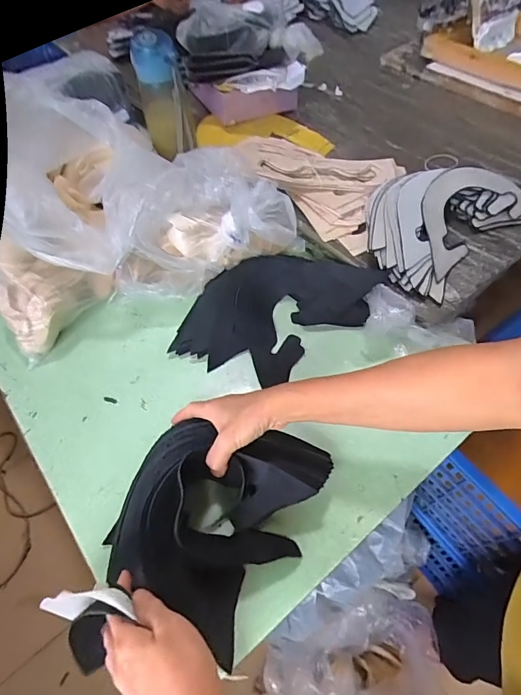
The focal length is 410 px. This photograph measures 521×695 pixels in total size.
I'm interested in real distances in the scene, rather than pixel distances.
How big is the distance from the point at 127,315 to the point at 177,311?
0.082m

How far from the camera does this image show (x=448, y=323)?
0.547m

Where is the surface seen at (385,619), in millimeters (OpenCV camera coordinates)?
(251, 545, 814)

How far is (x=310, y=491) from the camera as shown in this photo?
0.424 meters

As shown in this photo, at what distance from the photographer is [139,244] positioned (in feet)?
1.799

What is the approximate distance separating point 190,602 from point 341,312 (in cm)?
39.8

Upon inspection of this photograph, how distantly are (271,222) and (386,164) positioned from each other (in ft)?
1.006

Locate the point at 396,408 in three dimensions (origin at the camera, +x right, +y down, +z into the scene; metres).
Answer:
(0.125, 0.056, 0.374)

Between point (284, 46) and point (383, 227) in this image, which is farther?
point (284, 46)

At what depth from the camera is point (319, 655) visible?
837mm

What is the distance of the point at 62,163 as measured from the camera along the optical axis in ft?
2.182

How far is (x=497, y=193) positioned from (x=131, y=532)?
68.5 centimetres

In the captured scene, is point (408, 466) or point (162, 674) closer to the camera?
point (162, 674)

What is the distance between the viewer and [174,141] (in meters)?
0.651

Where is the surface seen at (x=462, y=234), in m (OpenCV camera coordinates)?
(0.305, -0.171, 0.615)

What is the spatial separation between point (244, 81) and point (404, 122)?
12.90 inches

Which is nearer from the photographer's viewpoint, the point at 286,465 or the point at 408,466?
the point at 286,465

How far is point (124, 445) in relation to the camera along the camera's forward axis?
0.514 meters

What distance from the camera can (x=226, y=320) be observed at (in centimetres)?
58.5

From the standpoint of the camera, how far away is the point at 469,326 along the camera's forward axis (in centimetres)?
54.3

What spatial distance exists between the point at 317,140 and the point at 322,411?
1.909 feet

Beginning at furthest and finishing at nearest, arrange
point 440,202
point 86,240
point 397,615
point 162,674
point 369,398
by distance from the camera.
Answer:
point 397,615
point 440,202
point 86,240
point 369,398
point 162,674

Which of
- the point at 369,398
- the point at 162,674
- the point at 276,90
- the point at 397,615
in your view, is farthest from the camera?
the point at 397,615
